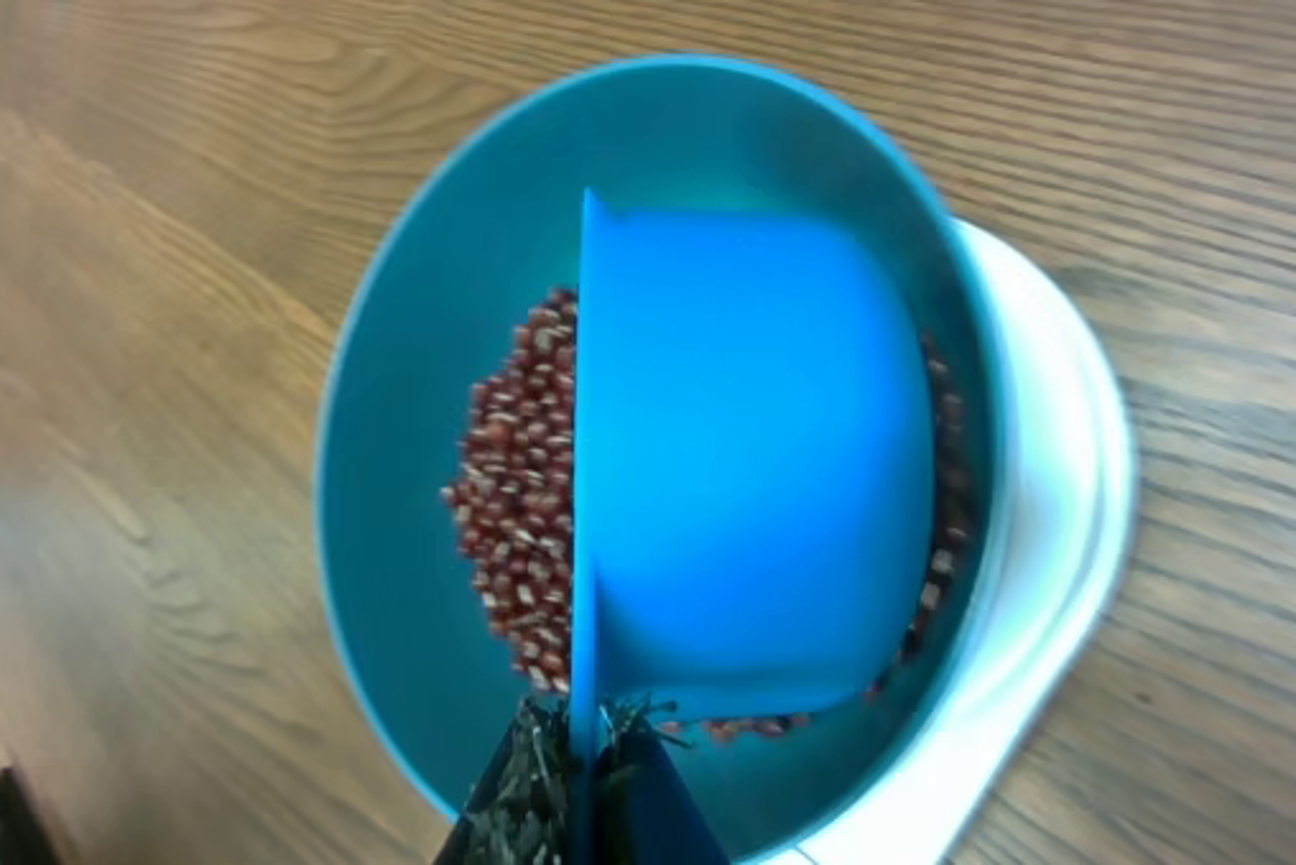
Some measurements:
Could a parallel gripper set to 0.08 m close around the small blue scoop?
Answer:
Yes.
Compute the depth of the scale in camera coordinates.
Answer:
0.174 m.
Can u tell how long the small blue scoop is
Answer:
0.071 m.
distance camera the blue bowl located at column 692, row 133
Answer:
0.185 m.
